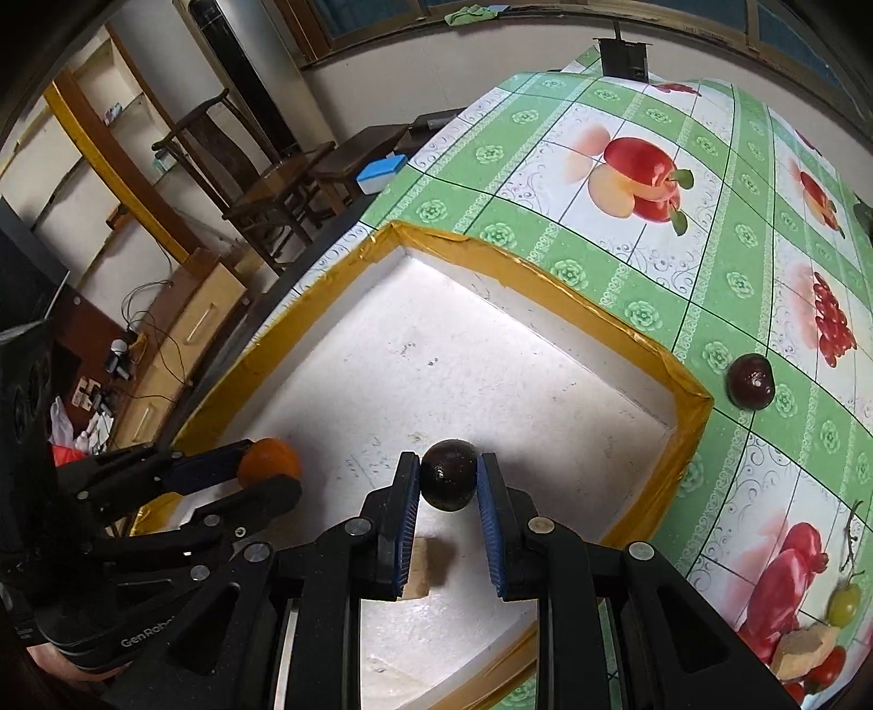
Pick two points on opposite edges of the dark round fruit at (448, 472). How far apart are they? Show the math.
Actual size ≈ 2.8 cm
Edge pixels: (446, 511), (451, 439)
Size in pixels = √((451 - 446)² + (511 - 439)²) = 72 px
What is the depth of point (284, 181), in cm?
107.4
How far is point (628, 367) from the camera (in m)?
0.12
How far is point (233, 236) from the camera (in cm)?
152.9
